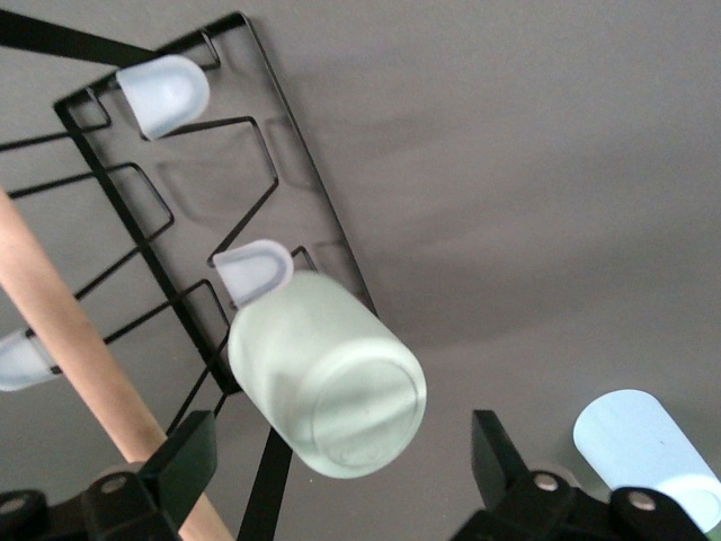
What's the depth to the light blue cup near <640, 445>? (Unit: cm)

31 centimeters

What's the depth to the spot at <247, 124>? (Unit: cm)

28 centimeters

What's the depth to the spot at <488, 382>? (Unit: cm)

35 centimeters

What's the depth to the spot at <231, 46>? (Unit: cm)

26 centimeters

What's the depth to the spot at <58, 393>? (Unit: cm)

34 centimeters

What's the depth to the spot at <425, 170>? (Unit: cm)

29 centimeters

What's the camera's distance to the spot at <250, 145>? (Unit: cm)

28 centimeters

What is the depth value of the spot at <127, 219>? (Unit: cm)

29 centimeters

